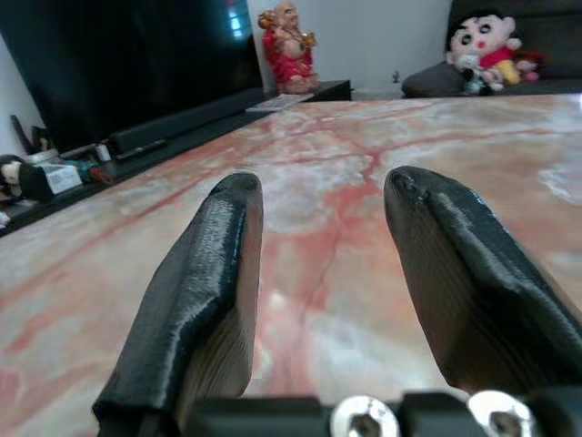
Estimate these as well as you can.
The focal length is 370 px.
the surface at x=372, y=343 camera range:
20.7 cm.
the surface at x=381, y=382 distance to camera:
18.5 cm.
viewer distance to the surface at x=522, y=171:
35.7 cm.
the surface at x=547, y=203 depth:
30.0 cm.
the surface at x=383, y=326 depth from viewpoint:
21.7 cm.
